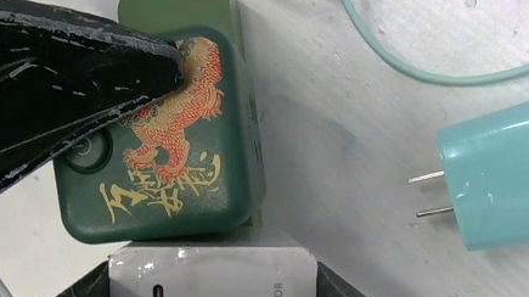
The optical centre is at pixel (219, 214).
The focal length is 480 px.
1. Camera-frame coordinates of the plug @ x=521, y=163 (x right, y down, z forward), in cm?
8.7, -1.5, 13.7
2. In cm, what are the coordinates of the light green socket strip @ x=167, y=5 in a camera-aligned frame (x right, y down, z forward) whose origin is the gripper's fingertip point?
-1.8, -9.7, 3.1
